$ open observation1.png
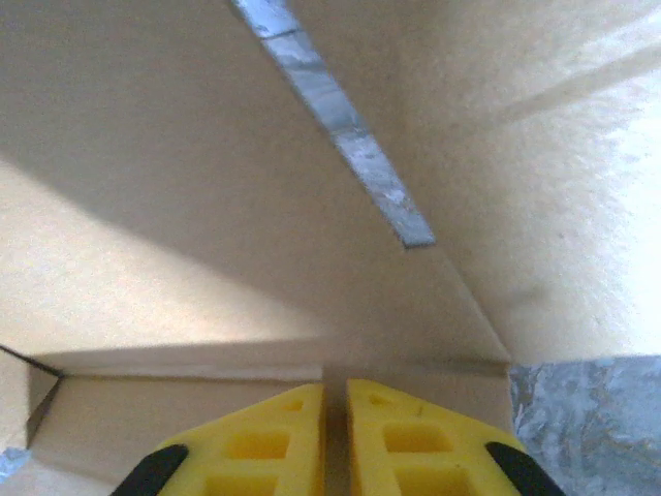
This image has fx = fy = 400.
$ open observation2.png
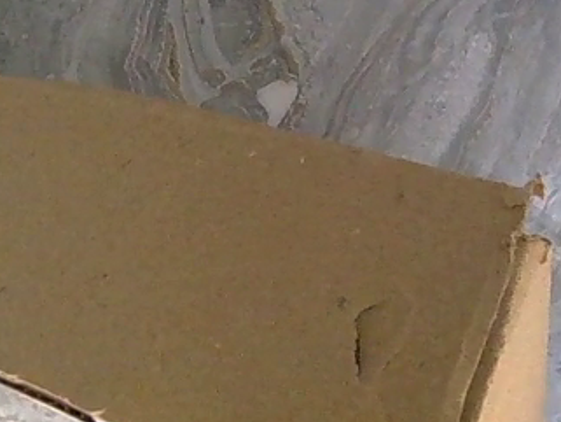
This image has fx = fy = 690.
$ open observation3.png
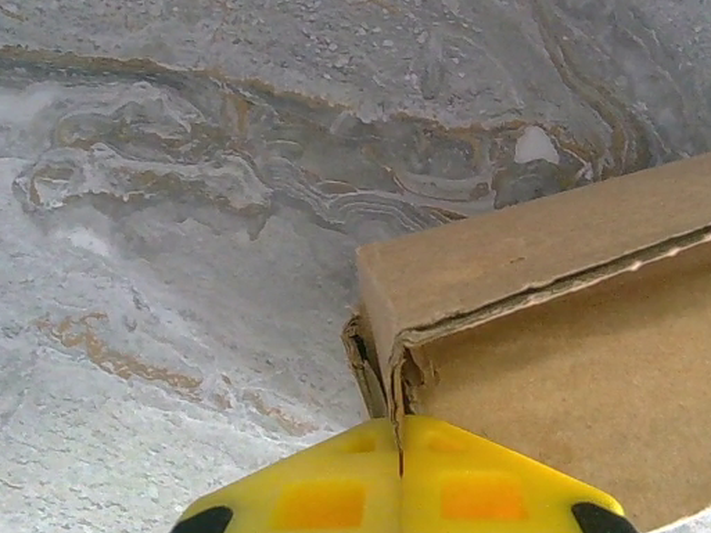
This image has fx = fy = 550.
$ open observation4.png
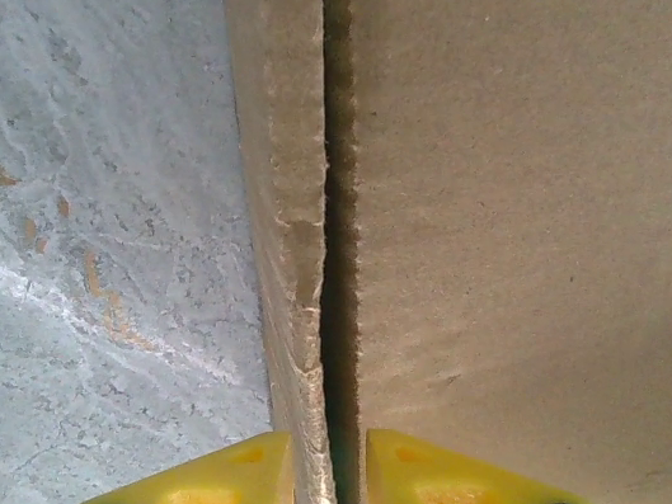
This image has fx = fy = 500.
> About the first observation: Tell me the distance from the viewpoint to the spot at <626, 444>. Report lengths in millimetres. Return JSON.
{"result_mm": 271}
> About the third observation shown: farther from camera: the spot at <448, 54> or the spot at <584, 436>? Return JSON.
{"result": "spot at <448, 54>"}
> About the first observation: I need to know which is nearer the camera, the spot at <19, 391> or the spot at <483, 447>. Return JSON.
{"result": "spot at <483, 447>"}
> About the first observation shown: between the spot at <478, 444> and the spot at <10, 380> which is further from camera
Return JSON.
{"result": "spot at <10, 380>"}
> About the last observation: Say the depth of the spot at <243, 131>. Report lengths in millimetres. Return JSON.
{"result_mm": 115}
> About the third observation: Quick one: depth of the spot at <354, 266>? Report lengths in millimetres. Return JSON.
{"result_mm": 244}
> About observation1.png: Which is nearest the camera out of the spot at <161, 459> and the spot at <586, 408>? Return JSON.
{"result": "spot at <161, 459>"}
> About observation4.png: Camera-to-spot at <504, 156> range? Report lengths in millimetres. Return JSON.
{"result_mm": 140}
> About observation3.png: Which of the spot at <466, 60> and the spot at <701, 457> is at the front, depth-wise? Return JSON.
{"result": "spot at <701, 457>"}
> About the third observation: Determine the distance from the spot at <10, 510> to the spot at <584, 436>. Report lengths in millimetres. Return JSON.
{"result_mm": 235}
